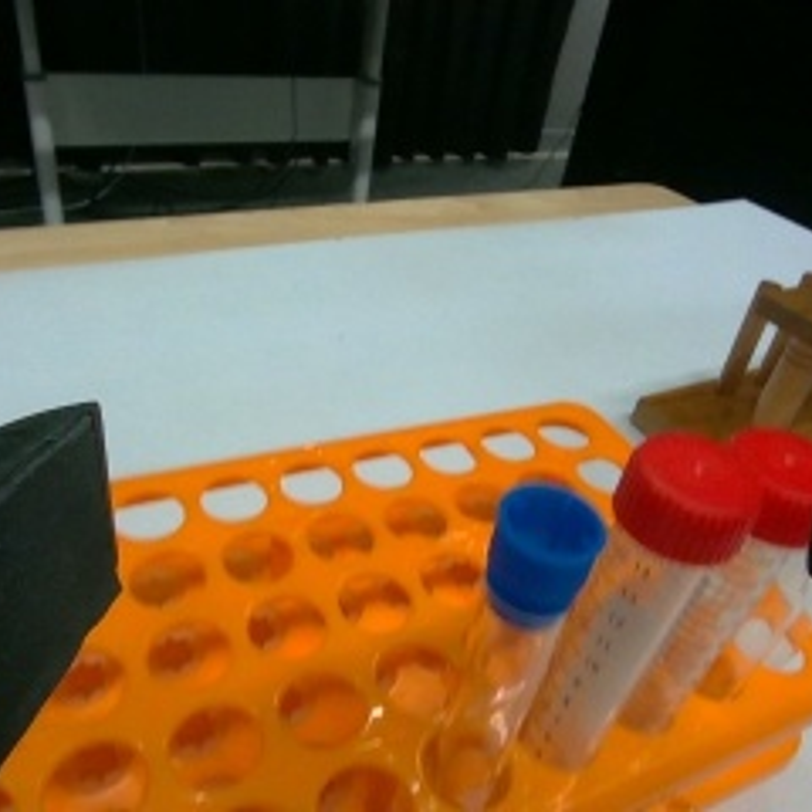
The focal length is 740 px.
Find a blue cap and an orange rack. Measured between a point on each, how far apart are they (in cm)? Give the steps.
Blue cap: pixel (549, 532), depth: about 11.2 cm
Orange rack: pixel (258, 681), depth: about 15.7 cm
Gap across the image: about 6.6 cm
Depth gap = 15.7 - 11.2 = 4.5 cm
Distance = sqrt(gap across the image^2 + depth gap^2) = sqrt(6.6^2 + 4.5^2) = 8.0 cm
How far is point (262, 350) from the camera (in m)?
0.351
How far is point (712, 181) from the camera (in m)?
1.290
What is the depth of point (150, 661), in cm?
16.0
